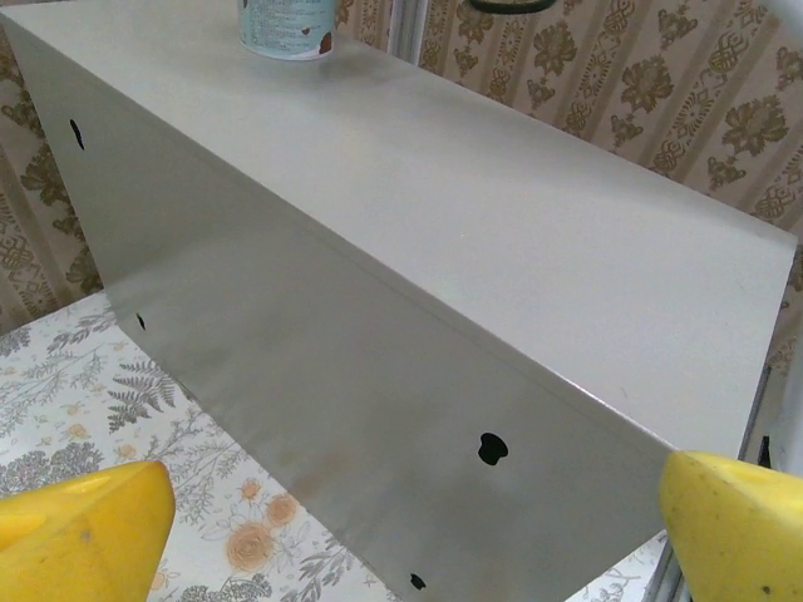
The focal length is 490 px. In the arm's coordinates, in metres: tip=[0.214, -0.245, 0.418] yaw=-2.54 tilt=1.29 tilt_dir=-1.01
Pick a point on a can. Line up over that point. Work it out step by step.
Can: at (291, 30)
Where the gripper would land: (385, 578)
Offset right in the picture ≈ -0.087 m
Offset up in the picture ≈ 0.361 m
Picture right, in the arm's axes = (cos(yaw), sin(yaw)) = (cos(-2.54), sin(-2.54)) = (-0.824, -0.566)
Picture up, in the arm's axes = (-sin(yaw), cos(yaw)) = (0.566, -0.824)
Move = offset right × picture right + offset up × picture up = -0.087 × (-0.824, -0.566) + 0.361 × (0.566, -0.824) = (0.276, -0.248) m
Target = tip + move = (0.214, -0.245) + (0.276, -0.248) = (0.490, -0.493) m
Length of the move = √(0.276² + (-0.248)²) = 0.371 m
Lined up before the move (within 0.02 m)? 0.371 ≥ 0.02, so no
